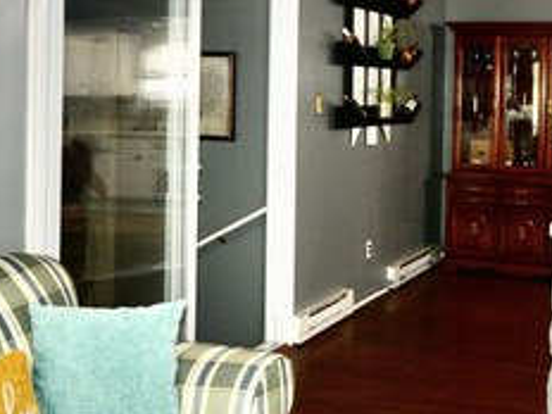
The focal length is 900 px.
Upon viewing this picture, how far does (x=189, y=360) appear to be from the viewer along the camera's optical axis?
9.20 feet

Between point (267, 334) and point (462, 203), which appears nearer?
point (267, 334)

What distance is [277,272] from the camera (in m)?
4.96

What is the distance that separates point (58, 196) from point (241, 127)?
176cm

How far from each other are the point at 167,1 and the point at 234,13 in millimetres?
1015

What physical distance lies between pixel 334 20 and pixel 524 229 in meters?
2.41

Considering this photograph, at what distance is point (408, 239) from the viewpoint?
6705 millimetres

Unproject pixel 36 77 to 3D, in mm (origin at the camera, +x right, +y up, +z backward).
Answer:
(-779, 443, -3180)

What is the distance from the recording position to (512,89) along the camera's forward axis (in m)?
6.63

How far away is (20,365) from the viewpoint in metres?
2.60

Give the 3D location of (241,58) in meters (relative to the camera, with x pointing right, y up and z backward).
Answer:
(-0.18, 0.81, -4.92)

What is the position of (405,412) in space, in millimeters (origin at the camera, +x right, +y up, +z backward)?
(583, -900, -4069)

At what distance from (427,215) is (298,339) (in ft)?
7.90

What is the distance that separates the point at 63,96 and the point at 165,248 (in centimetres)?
97

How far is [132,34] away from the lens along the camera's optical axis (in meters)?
3.80

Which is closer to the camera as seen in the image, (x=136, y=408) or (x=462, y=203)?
(x=136, y=408)

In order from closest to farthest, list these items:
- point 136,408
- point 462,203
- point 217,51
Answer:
point 136,408
point 217,51
point 462,203

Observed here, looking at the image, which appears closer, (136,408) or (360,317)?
(136,408)

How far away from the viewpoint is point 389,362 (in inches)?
187

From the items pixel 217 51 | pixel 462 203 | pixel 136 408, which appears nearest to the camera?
pixel 136 408

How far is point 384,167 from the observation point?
615 cm

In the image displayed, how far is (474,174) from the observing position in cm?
674

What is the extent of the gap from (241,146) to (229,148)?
0.21 feet
